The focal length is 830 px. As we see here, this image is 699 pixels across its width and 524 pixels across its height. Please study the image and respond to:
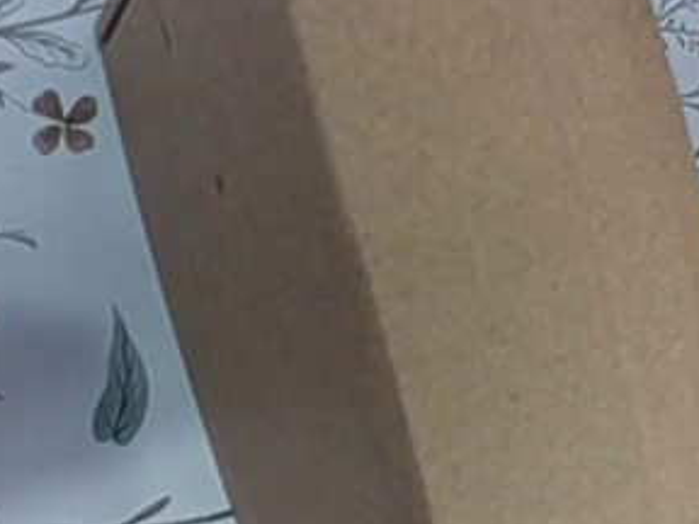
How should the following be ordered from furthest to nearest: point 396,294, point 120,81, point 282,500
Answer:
point 120,81
point 282,500
point 396,294

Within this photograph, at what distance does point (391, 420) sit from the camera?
0.280 ft

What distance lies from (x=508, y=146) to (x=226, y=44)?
36 millimetres

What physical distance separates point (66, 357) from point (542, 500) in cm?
10.2

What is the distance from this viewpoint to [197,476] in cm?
16.4

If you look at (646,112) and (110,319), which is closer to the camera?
(646,112)

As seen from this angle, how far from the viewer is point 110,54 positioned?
15.0 centimetres

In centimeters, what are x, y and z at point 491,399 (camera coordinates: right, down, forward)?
(1.5, 1.5, 8.6)

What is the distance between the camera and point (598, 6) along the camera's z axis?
9.4 centimetres

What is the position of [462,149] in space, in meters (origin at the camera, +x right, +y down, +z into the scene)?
(0.012, -0.012, 0.085)

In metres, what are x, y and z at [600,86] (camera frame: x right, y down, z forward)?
(0.030, -0.021, 0.093)

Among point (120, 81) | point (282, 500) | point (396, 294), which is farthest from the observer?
point (120, 81)

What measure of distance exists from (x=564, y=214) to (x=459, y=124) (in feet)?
0.053

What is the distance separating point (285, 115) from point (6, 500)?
10.6 cm

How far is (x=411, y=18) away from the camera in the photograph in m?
0.084

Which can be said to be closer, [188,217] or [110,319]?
[188,217]

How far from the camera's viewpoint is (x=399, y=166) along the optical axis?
0.271ft

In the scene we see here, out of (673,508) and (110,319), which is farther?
(110,319)

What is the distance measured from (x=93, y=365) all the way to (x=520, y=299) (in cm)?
9.9

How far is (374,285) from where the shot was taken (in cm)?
8.1

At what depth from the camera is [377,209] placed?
0.268ft

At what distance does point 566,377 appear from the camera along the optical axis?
0.089 m

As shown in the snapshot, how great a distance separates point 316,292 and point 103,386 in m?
0.082
